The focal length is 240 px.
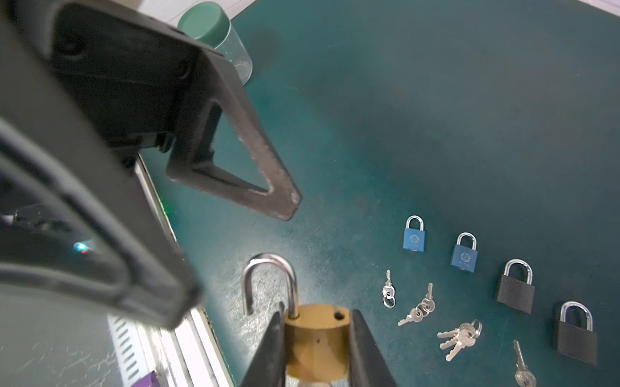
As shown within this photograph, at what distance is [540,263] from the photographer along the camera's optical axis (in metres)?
0.264

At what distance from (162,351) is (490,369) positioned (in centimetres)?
39.9

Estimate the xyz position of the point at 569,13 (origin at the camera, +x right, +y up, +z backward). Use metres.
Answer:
(0.405, 0.264, -0.353)

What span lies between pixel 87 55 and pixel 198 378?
36.0 centimetres

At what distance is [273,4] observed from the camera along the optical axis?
1.739ft

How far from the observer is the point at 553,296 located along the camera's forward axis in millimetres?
253

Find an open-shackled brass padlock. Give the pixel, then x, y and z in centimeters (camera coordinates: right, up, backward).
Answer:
[316, 342], at (0.3, -4.9, -8.5)

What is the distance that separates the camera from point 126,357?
1.134ft

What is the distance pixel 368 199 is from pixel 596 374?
274 millimetres

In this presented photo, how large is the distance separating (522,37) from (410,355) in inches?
18.32

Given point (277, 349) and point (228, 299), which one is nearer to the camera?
point (277, 349)

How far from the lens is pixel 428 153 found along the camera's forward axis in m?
0.336

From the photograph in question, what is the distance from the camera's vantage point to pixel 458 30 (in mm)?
391

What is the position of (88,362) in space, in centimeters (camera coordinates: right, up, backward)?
(-31.3, -22.4, -35.6)

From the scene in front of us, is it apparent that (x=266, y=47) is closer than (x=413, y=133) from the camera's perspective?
No

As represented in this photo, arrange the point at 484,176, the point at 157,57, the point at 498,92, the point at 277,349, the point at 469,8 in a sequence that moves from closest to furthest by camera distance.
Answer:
the point at 277,349
the point at 157,57
the point at 484,176
the point at 498,92
the point at 469,8

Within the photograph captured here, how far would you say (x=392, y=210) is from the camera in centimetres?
32.3

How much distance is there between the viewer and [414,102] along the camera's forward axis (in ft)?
1.203
